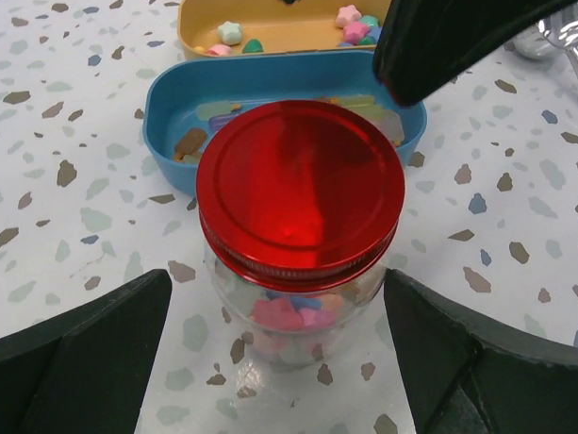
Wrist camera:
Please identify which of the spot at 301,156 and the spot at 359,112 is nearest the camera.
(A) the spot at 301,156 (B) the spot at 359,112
A

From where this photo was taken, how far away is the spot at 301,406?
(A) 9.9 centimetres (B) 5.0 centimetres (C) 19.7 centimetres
C

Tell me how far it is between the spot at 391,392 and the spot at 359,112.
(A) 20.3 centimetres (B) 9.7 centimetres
A

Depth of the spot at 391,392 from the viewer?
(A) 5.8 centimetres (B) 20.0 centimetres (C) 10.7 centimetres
B

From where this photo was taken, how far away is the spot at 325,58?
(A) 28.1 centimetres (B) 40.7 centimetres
A

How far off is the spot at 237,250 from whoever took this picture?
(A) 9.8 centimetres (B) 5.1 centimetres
A

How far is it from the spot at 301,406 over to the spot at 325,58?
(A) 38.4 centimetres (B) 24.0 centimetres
B

